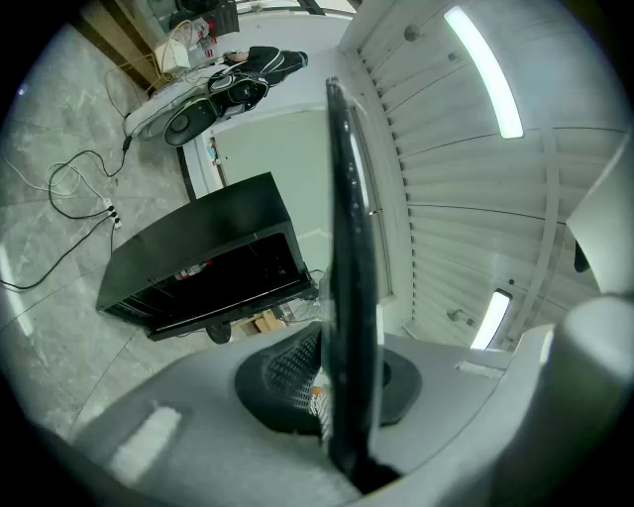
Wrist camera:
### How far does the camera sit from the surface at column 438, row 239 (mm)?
1766

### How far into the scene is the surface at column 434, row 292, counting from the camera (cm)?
210.2

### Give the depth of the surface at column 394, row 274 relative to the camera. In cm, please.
262.1

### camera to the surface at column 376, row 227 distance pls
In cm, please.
240.1

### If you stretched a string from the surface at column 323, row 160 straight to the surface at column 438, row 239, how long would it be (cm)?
196.4

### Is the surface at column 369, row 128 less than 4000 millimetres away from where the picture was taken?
yes

